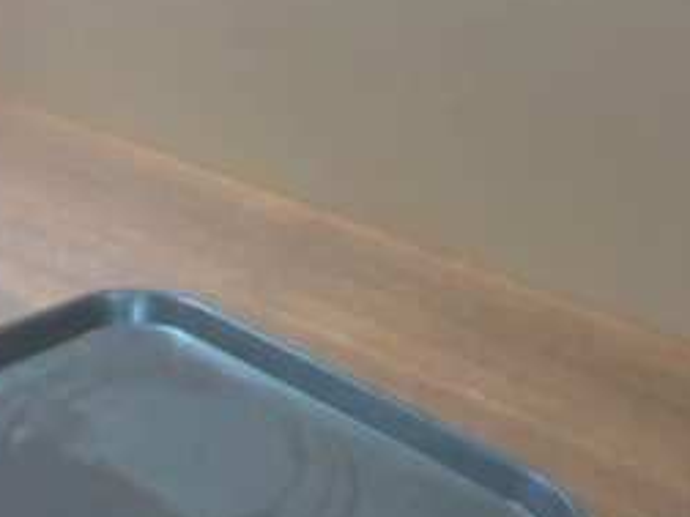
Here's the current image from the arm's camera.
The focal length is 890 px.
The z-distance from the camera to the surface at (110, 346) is 0.483 m.
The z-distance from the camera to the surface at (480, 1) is 0.609 m.
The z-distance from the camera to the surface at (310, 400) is 0.466 m.
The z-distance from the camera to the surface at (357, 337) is 0.540 m.
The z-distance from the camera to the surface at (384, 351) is 0.531 m.
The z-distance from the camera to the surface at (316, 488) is 0.406 m.
